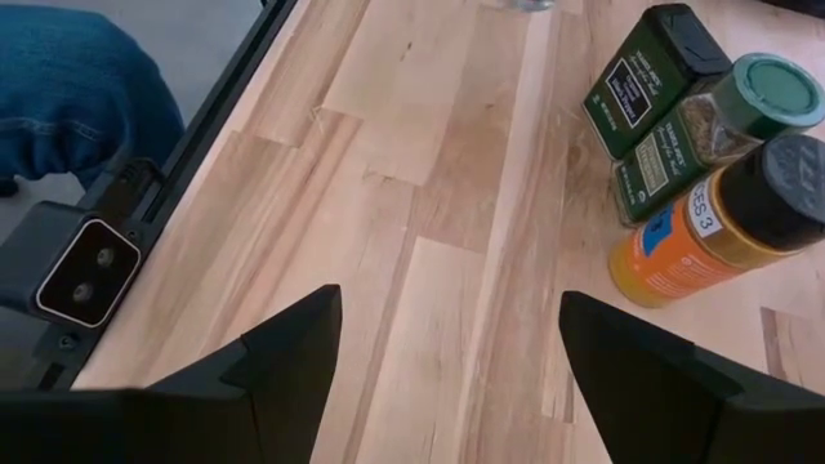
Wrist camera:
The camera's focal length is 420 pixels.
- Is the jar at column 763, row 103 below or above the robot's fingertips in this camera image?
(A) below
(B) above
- B
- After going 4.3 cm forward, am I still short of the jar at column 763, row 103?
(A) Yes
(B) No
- A
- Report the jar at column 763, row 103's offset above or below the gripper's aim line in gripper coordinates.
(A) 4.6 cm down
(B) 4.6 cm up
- B
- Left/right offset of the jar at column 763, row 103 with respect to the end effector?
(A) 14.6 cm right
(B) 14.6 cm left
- A
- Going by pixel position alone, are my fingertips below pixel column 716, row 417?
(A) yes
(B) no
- B
